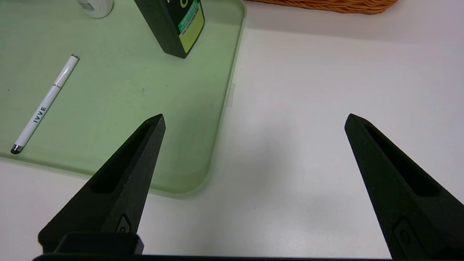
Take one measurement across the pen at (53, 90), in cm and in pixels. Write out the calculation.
True span ≈ 14.2 cm
Edges: (13, 153), (76, 56)
Span in pixels = √((76 - 13)² + (153 - 56)²) = 116 px
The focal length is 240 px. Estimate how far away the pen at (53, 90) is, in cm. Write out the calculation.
Depth = focal length × true span / span in pixels = 240 × 14.2 / 116 = 29.4 cm
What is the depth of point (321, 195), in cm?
24.3
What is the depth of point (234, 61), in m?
0.304
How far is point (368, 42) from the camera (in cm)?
31.0
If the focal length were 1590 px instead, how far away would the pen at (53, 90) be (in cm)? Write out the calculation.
Depth = focal length × true span / span in pixels = 1590 × 14.2 / 116 = 194.6 cm
